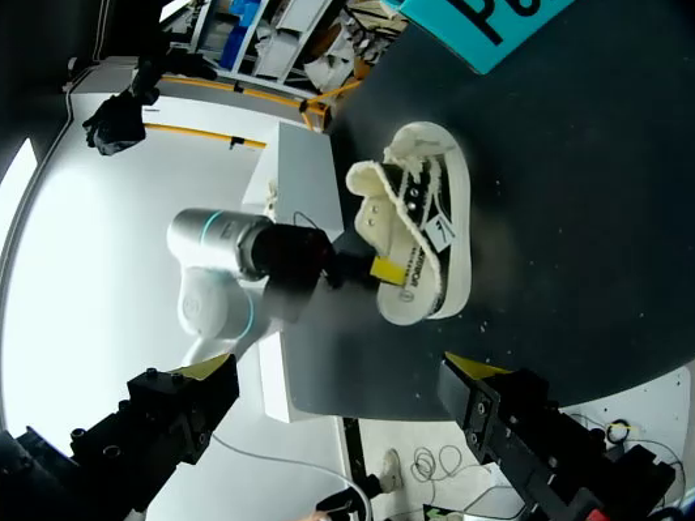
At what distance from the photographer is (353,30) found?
1.411 metres

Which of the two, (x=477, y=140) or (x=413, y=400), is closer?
(x=477, y=140)

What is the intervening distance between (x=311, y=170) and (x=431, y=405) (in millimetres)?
502

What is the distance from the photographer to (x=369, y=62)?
1.593 m

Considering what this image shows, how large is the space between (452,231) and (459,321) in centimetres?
10.8

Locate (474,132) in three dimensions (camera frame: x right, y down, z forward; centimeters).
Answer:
(16.4, -16.4, 29.9)

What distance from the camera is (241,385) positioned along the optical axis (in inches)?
55.46

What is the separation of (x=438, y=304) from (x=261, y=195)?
705 mm

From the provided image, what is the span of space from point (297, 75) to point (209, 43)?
3.165 feet

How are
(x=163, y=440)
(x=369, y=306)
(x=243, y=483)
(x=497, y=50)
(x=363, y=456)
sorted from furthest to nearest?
1. (x=363, y=456)
2. (x=243, y=483)
3. (x=369, y=306)
4. (x=497, y=50)
5. (x=163, y=440)

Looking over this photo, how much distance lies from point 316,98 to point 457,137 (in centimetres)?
203.9

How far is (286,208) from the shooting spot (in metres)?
0.500

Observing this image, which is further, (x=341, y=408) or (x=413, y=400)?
(x=341, y=408)

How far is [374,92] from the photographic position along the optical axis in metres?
0.505

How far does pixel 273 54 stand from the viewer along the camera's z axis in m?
1.679

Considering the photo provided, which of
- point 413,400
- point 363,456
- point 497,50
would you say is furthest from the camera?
point 363,456

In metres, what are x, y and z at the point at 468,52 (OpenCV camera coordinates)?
(0.153, -0.259, 0.247)

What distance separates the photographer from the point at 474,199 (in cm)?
30.0

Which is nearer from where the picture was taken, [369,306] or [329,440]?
[369,306]

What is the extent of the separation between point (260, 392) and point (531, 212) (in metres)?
1.636

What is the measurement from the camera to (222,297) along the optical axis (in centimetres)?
37.6

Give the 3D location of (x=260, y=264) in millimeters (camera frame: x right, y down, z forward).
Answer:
(-111, 5, 342)

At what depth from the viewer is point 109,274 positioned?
3.851 ft
